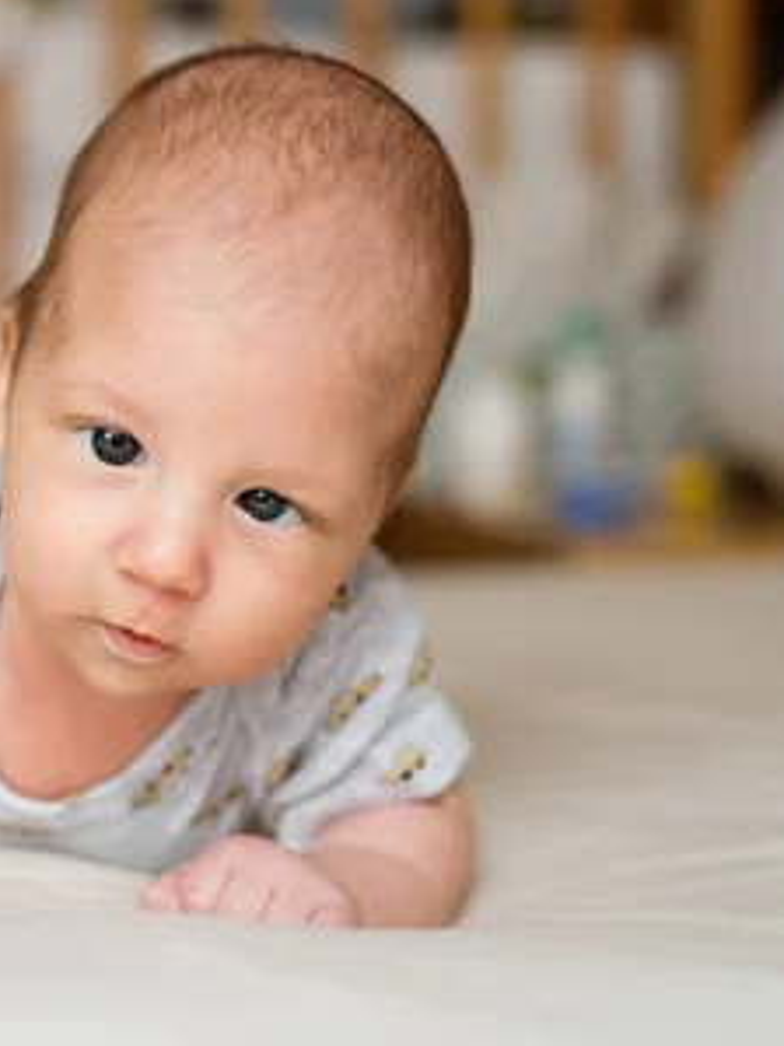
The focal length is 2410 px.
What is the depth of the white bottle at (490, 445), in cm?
228.7
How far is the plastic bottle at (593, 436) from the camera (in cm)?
228.3
